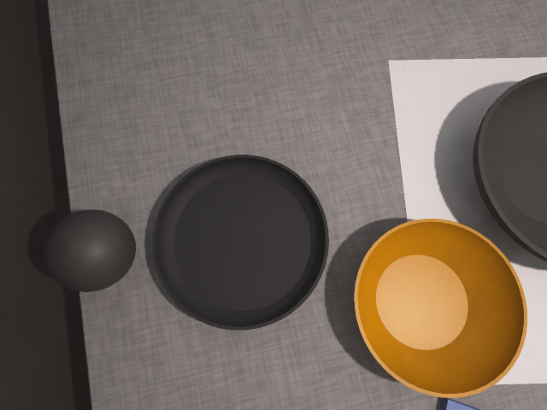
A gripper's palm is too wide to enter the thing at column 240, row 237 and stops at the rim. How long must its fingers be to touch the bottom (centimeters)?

1.6

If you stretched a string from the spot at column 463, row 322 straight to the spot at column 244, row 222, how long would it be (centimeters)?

21.1

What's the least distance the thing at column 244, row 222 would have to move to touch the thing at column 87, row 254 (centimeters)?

1.4

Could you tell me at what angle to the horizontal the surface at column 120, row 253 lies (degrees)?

65

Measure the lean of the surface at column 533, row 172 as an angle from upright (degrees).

90

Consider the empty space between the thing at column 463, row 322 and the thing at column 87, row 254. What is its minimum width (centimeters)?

18.2

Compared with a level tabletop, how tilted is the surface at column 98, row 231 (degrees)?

38

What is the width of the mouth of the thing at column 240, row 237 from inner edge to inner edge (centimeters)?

14.7

